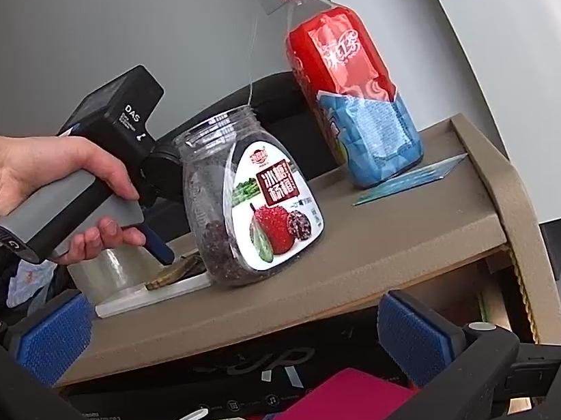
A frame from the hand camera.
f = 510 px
please estimate depth for the jar
Round it.
12 in
Give your best guess for how wide the jar is. Round it.
3 in
